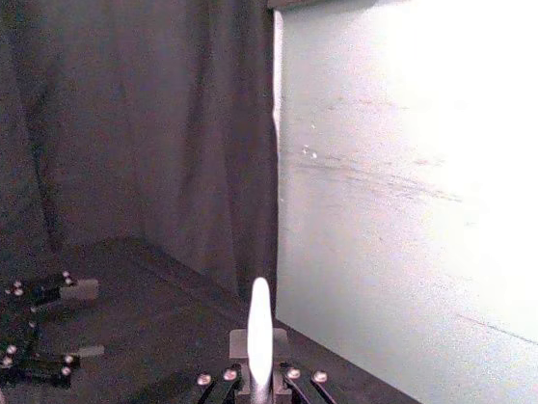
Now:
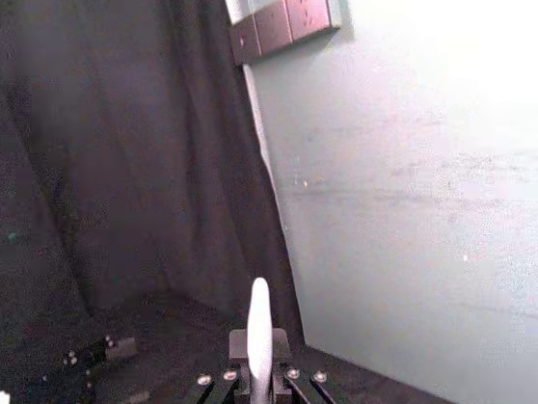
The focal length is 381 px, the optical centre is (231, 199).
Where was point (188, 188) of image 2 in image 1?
[186, 134]
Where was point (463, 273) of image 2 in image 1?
[466, 282]
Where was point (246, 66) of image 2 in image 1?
[278, 12]
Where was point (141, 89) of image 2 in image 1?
[156, 9]
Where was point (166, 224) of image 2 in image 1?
[154, 168]
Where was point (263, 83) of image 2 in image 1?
[293, 35]
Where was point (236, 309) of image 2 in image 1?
[211, 275]
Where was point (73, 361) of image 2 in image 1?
[18, 292]
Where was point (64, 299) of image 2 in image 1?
[26, 226]
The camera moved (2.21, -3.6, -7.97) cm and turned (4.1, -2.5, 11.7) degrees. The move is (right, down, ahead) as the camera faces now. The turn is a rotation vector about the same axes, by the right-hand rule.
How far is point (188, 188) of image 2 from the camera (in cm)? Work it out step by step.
Same point in image 1: (186, 134)
Lens distortion: small
Corrected for the turn = (186, 134) rotated by (-4.1, 2.5, -11.7) degrees = (194, 170)
Shift in y = 170 - 188 = -18 px
Pixels from centre = 170 - 199 = -29 px
Depth = (focal length * move down - pixels from centre * move ahead) / shift = (381 * (-3.6) - (-29) * (-7.97)) / (-18) = (-1371.6 - 231.13) / (-18) = -1602.73 / (-18) = 89.0 cm
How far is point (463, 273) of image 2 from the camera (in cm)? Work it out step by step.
Same point in image 1: (466, 282)
Lens distortion: small
Corrected for the turn = (466, 282) rotated by (-4.1, 2.5, -11.7) degrees = (509, 260)
Shift in x = 509 - 463 = 46 px
Pixels from centre = 509 - 231 = 278 px
Depth = (focal length * move right - pixels from centre * move ahead) / shift = (381 * 2.21 - 278 * (-7.97)) / 46 = (842.01 - (-2215.66)) / 46 = 3057.67 / 46 = 66.5 cm
